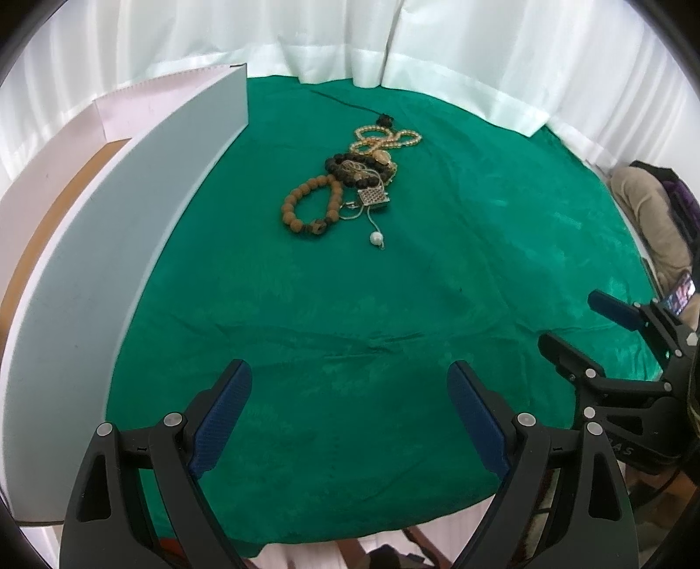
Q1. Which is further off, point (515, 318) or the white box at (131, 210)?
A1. Point (515, 318)

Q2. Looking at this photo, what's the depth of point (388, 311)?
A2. 199 millimeters

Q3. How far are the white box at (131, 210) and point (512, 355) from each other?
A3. 318 millimeters

